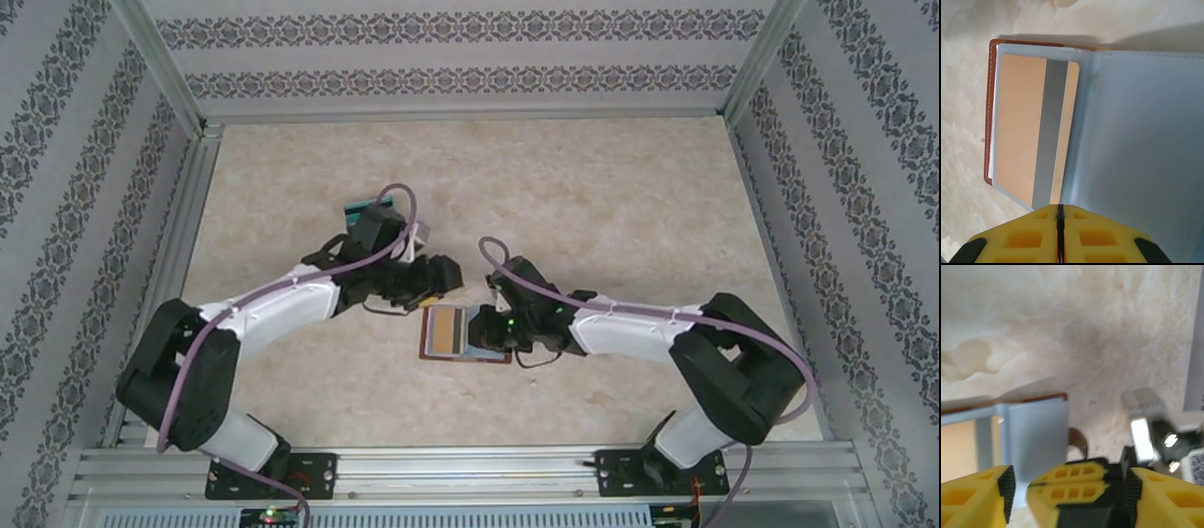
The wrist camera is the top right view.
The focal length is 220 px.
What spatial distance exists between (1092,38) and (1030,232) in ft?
0.286

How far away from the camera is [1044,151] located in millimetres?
115

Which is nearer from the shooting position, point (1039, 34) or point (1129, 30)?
point (1129, 30)

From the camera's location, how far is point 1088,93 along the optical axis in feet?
0.316

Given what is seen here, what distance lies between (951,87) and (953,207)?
0.406 feet

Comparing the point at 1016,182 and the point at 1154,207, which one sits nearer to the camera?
the point at 1154,207

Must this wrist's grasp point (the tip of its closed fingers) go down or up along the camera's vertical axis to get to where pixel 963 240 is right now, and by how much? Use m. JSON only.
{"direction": "down", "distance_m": 0.078}

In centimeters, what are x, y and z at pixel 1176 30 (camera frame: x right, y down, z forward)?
(4.0, -3.8, 8.4)

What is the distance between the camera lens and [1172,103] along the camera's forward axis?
0.257 ft

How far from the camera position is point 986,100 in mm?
153

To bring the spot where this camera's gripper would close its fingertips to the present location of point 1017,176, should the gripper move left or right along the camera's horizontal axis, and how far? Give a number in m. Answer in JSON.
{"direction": "left", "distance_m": 0.030}

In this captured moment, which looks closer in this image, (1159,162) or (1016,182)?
(1159,162)

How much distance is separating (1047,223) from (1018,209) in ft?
0.304

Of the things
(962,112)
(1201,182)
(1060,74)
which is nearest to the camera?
(1201,182)

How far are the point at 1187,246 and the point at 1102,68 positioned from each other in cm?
7.8

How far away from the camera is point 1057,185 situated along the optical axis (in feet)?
0.372

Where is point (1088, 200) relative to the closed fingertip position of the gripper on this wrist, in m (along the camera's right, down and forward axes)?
(0.012, -0.003, 0.013)

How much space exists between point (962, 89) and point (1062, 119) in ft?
0.366

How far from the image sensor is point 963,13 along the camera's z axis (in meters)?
0.154

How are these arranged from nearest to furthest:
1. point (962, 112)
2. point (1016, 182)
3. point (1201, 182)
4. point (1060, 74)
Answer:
point (1201, 182) → point (1060, 74) → point (1016, 182) → point (962, 112)

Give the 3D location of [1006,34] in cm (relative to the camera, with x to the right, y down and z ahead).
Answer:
(-4.1, -6.1, 13.3)

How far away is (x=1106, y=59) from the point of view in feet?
0.299

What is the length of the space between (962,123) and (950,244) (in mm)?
154

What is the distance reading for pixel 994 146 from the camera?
0.471 ft

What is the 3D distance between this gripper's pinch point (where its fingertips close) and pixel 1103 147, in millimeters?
35

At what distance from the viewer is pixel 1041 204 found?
123 millimetres

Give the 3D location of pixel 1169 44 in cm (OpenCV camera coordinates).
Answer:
(3.8, -3.4, 8.6)
